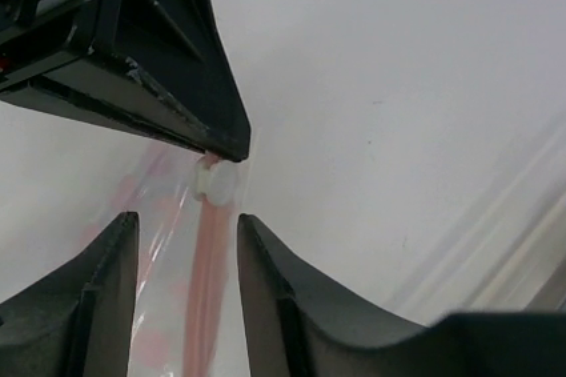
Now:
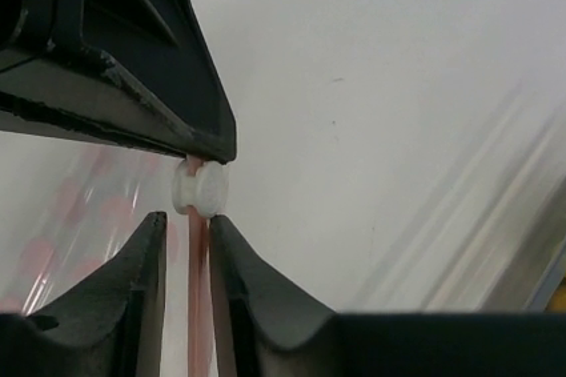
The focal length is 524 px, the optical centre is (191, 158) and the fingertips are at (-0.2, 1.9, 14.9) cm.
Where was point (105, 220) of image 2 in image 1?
[154, 216]
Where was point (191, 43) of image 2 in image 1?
[214, 60]
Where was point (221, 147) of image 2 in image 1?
[234, 146]
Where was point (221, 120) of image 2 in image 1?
[236, 123]
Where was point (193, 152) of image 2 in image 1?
[210, 148]
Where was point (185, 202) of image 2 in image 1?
[199, 191]
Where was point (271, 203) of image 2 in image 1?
[307, 211]
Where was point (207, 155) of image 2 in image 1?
[222, 152]
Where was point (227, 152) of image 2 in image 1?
[239, 151]
